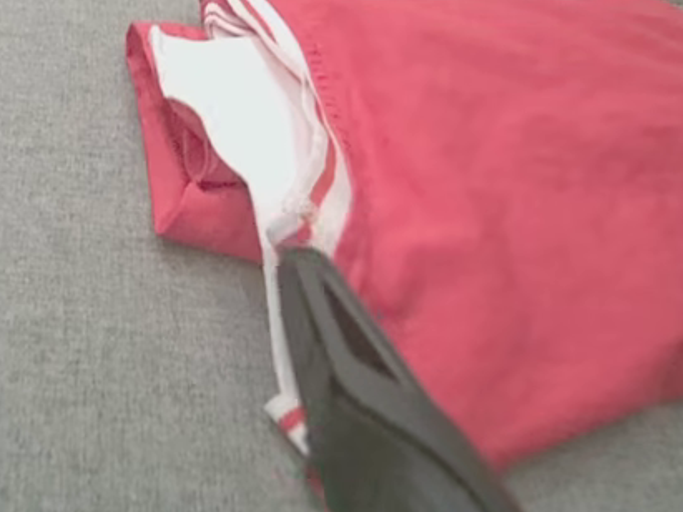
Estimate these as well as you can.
> Has the spot at (472, 260) got more than 340 mm of space between it and the camera? Return JSON.
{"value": false}
> How far away does the spot at (456, 30) sit from the point where this was shot? I need it in mm. Return JSON.
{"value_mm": 262}
> If you stretched a string from the spot at (157, 17) straight to the spot at (456, 30), how long would it be? I need it in mm. Return JSON.
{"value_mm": 112}
> In this picture, how far from the camera is the spot at (662, 112)? I need it in mm. Return JSON.
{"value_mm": 256}
> hey which is further back, the spot at (487, 163) or the spot at (383, 404)
Return JSON.
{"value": "spot at (487, 163)"}
> In this picture, how far from the camera is the spot at (157, 17)? I need it in mm. Return JSON.
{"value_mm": 301}
> The spot at (72, 49) closer than 500 mm to the lens? Return JSON.
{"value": true}
> Could you work out the distance between the spot at (383, 404) and the spot at (72, 49)? I need it in mm. Return JSON.
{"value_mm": 221}
